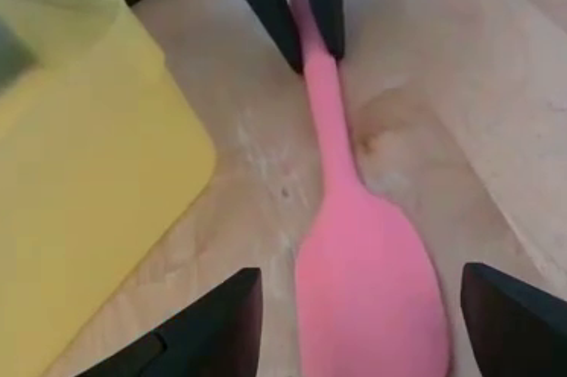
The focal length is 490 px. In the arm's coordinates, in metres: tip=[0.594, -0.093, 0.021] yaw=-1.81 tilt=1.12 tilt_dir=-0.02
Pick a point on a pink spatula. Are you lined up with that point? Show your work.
Pink spatula: at (374, 341)
Going straight down, the gripper lands at: (375, 305)
Offset right in the image ~ -0.001 m
Offset up in the image ~ -0.008 m
Image right, in the arm's axes = (cos(yaw), sin(yaw)) = (cos(-1.81), sin(-1.81)) = (-0.237, -0.972)
Image up, in the arm's axes = (-sin(yaw), cos(yaw)) = (0.972, -0.237)
Move = offset right * image right + offset up * image up = -0.001 * (-0.237, -0.972) + (-0.008) * (0.972, -0.237) = (-0.008, 0.003) m
New position = tip + move = (0.594, -0.093) + (-0.008, 0.003) = (0.586, -0.090) m
Distance to move = sqrt((-0.008)**2 + 0.003**2) = 0.009 m
Lined up (within 0.02 m)? 0.009 < 0.02, so yes
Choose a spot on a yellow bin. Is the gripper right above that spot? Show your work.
Yellow bin: at (20, 151)
Going straight down, the gripper lands at: (375, 305)
Offset right in the image ~ -0.079 m
Offset up in the image ~ 0.037 m
Image right, in the arm's axes = (cos(yaw), sin(yaw)) = (cos(-1.81), sin(-1.81)) = (-0.237, -0.972)
Image up, in the arm's axes = (-sin(yaw), cos(yaw)) = (0.972, -0.237)
Move = offset right * image right + offset up * image up = -0.079 * (-0.237, -0.972) + 0.037 * (0.972, -0.237) = (0.055, 0.068) m
New position = tip + move = (0.594, -0.093) + (0.055, 0.068) = (0.649, -0.025) m
Distance to move = sqrt(0.055**2 + 0.068**2) = 0.087 m
Lined up (within 0.02 m)? 0.087 >= 0.02, so no
